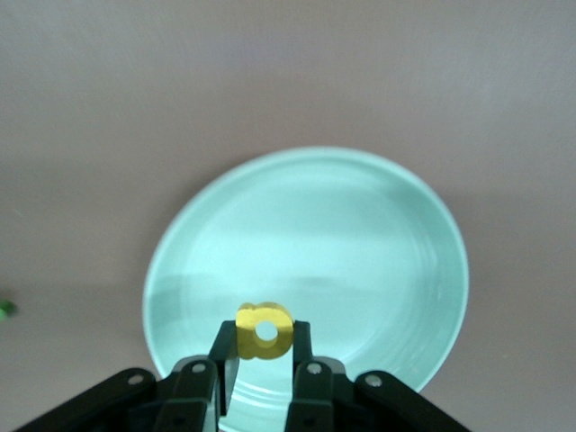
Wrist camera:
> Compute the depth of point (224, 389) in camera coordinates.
12.6cm.
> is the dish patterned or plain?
Plain, no printed pattern
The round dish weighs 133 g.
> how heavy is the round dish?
The round dish weighs 133 g.
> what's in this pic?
A black gripper is holding a yellow ring-like piece with a hole in it over a round mint-green dish.
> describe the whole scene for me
A light green round dish sits on a plain greyish-brown surface, seen from the wrist camera. Black gripper fingers come in from the bottom, pinching a small yellow piece with a hole through it. A bit of something green shows at the left edge.
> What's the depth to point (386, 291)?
23.7cm.
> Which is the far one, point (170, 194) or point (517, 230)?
Point (517, 230).
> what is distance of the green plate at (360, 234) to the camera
22.3cm.
